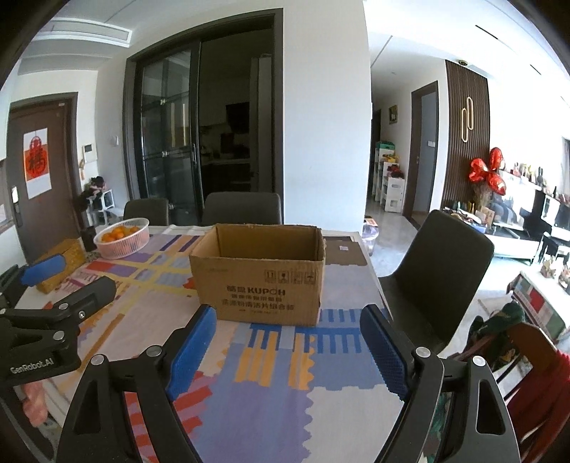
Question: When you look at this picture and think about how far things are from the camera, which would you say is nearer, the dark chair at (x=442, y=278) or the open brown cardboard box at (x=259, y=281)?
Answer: the open brown cardboard box

